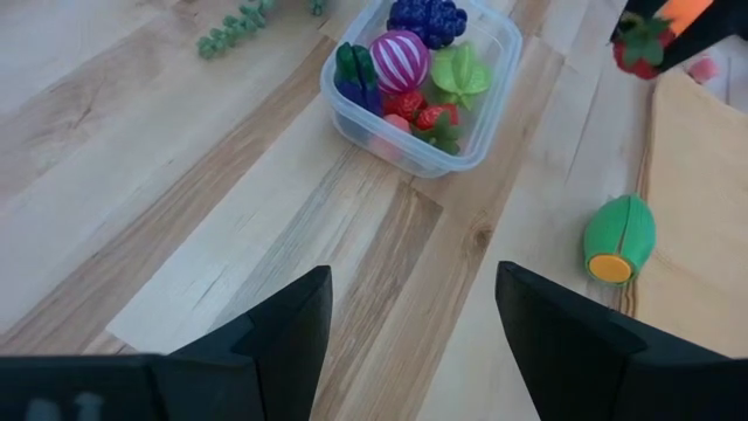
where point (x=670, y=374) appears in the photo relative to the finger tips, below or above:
below
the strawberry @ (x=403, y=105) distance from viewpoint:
28.3 cm
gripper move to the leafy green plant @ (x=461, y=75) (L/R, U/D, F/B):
5.3 cm right, 5.7 cm up, 21.5 cm forward
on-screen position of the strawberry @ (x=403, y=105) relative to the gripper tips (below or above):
above
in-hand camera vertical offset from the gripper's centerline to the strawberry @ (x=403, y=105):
3.5 cm up
